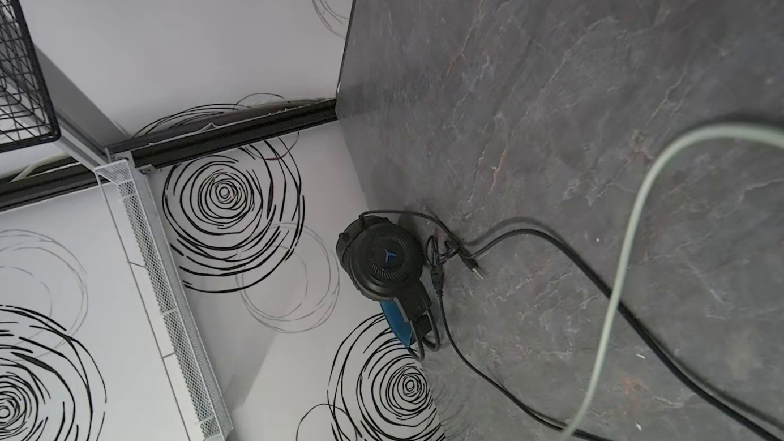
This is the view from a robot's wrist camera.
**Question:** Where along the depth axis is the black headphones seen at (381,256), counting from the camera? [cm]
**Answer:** 49.1 centimetres

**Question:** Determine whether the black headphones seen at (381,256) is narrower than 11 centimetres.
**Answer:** Yes

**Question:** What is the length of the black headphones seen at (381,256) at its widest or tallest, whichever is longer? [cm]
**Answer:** 17.4 centimetres

